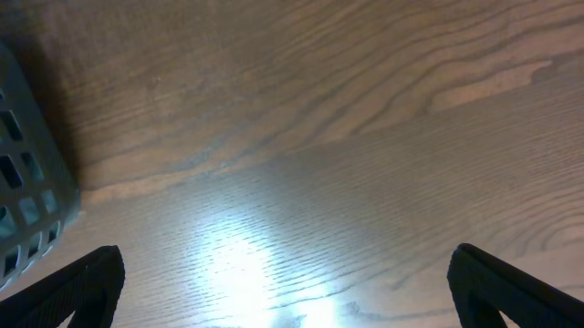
- How far apart are the surface at (x=209, y=113) and the surface at (x=403, y=239) in real space, point to point? Answer in a sentence.
- I'd say 239 mm.
- Looking from the camera, how much further away is the surface at (x=472, y=97) than the surface at (x=473, y=260)? Tell me briefly.
- 207 mm, approximately.
- How far is the surface at (x=209, y=113) from me, looking through this camera? Tell me briefly.
- 287 mm or so.
- How far away does the surface at (x=442, y=297) sit from the point where this was shot? Answer in a sentence.
- I'd estimate 327 mm.
- the surface at (x=403, y=239) further than 160 mm from cam
True or false?
- true
